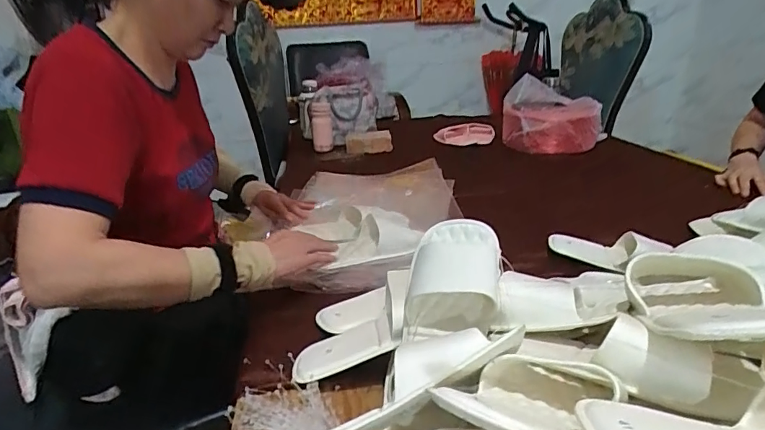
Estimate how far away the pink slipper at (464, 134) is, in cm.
181.2
